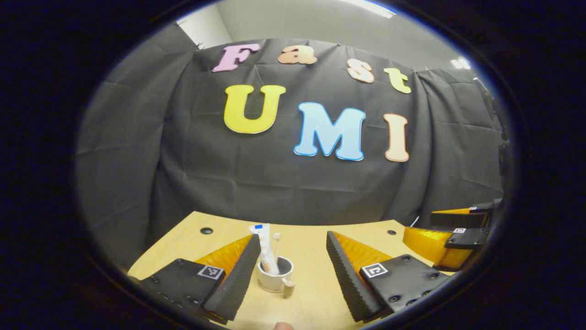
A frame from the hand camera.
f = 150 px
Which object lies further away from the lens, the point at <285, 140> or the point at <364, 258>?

The point at <285, 140>

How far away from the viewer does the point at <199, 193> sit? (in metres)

0.785 m

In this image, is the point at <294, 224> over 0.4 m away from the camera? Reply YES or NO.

YES

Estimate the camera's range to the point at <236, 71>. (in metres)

0.750 m

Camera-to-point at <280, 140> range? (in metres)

0.811 m

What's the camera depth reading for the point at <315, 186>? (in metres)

0.846 m

